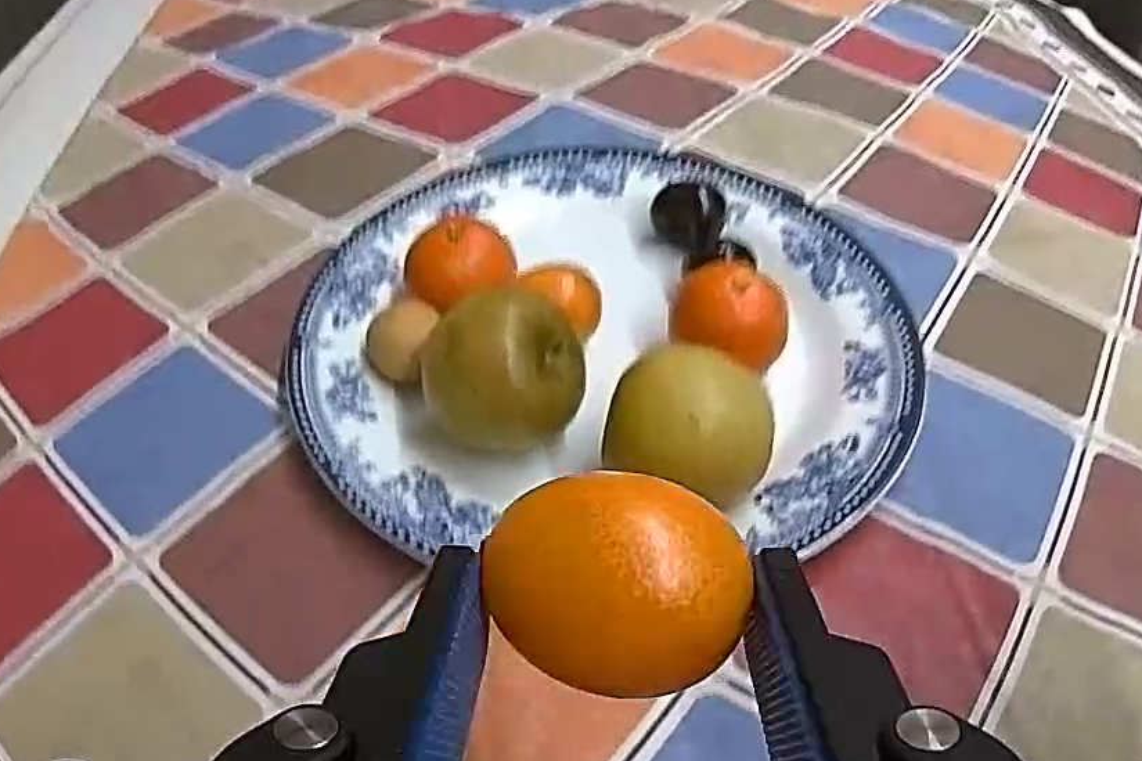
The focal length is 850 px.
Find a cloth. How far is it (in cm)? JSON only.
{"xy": [1013, 191], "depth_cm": 39.8}
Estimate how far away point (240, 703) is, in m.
0.199
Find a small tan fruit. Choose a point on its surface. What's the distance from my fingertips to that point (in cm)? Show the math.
Where the fingertips would meet: pixel (613, 578), depth: about 13.1 cm
Small tan fruit: pixel (400, 341), depth: about 26.9 cm
Forward = object depth - fingertip depth = 26.9 - 13.1 = 13.8 cm
Right of the fingertips: about -6.9 cm
Down from the fingertips: about -4.0 cm
Total distance = sqrt(forward^2 + right^2 + down^2) = sqrt(13.8^2 + (-6.9)^2 + (-4.0)^2) = 15.9 cm
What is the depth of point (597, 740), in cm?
20.0
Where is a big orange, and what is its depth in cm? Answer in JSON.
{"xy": [619, 585], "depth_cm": 10.1}
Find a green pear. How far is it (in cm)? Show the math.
Pixel: (501, 367)
Edge pixels: (422, 389), (584, 352)
Apparent span = sqrt((584 - 422)^2 + (389 - 352)^2) = 166 px
Real span: about 4.8 cm
Depth = focal length * real span / apparent span = 850 * 4.8 / 166 = 24.6 cm
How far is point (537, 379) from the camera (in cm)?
23.8
